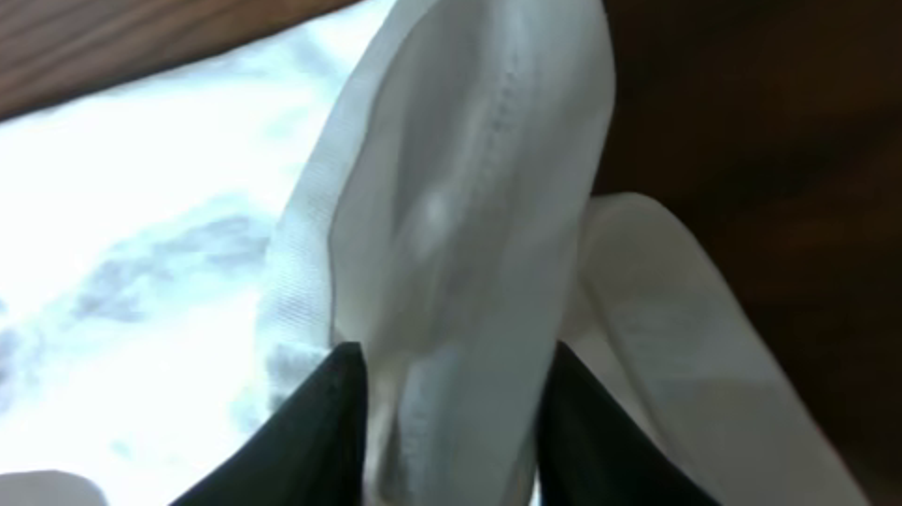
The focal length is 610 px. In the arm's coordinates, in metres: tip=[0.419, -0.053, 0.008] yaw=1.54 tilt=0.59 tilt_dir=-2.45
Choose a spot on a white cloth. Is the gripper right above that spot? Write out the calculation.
White cloth: pixel (310, 195)
Going straight down, the gripper lands at: (495, 353)
Offset right in the picture: about -0.039 m
Offset up in the picture: about 0.029 m
Picture right, in the arm's axes = (cos(yaw), sin(yaw)) = (cos(1.54), sin(1.54)) = (0.031, 1.000)
Picture up, in the arm's axes = (-sin(yaw), cos(yaw)) = (-1.000, 0.031)
Move = offset right * picture right + offset up * picture up = -0.039 * (0.031, 1.000) + 0.029 * (-1.000, 0.031) = (-0.030, -0.038) m
New position = tip + move = (0.419, -0.053) + (-0.030, -0.038) = (0.389, -0.091) m
Distance to move = sqrt((-0.030)^2 + (-0.038)^2) = 0.048 m
Lined up (within 0.02 m)? 0.048 >= 0.02, so no
